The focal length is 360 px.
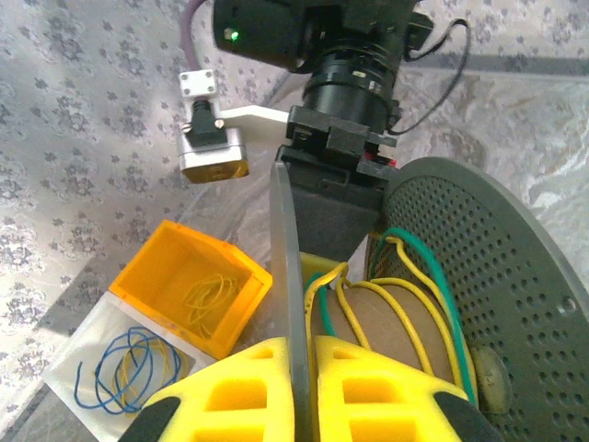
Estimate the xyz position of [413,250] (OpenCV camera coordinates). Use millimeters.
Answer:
(60, 15, 187)

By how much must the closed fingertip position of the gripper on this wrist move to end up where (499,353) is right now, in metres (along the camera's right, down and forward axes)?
(0.074, 0.014, 0.041)

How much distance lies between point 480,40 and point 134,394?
781 millimetres

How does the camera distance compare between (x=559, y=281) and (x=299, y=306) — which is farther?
(x=559, y=281)

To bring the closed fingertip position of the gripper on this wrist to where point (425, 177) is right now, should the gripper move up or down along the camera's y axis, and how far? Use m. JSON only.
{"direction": "up", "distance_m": 0.056}

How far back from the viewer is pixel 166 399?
0.210 feet

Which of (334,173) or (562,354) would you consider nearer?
(562,354)

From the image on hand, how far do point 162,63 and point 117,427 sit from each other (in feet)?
1.607

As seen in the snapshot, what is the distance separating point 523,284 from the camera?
0.123 m

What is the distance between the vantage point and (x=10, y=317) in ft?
1.514

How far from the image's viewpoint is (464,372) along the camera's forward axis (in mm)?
144

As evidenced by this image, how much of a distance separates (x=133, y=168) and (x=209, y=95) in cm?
40.1

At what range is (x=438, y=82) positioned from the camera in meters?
0.622

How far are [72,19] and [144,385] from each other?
0.461 m

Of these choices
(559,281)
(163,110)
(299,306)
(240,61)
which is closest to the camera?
(299,306)

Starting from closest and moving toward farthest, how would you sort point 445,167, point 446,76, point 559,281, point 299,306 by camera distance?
point 299,306
point 559,281
point 445,167
point 446,76

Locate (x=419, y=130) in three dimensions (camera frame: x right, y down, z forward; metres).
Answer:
(0.192, -0.145, 0.574)

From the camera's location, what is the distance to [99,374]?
45.5 cm

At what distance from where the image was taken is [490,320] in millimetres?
137

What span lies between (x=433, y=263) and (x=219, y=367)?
4.85 inches

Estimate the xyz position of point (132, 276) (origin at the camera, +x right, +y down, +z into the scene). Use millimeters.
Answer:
(-226, 75, 487)

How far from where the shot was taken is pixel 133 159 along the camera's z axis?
55.0 cm

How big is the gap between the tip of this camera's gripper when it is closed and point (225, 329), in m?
0.364

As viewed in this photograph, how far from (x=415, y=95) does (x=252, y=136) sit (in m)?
0.488

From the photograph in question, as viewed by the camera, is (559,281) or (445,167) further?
(445,167)

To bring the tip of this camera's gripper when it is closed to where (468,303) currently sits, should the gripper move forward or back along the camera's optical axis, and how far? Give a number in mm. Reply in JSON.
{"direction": "forward", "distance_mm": 55}

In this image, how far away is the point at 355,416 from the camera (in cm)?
5.8
